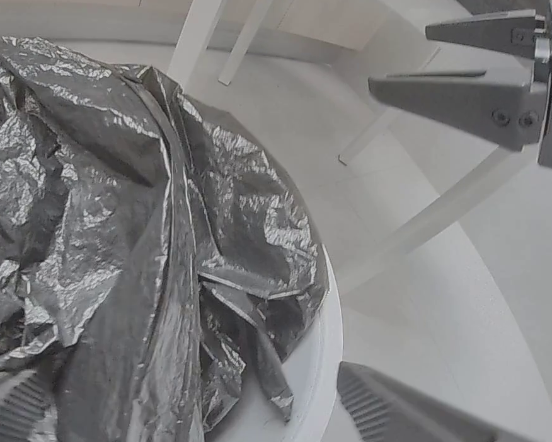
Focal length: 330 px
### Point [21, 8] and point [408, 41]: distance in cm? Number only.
104.6

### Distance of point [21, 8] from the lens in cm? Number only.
39.6

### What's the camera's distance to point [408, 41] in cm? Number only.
94.6

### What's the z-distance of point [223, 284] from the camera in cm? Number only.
14.9

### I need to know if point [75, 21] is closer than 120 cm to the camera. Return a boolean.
True

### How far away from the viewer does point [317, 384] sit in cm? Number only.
14.0

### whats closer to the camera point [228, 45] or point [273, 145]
point [273, 145]

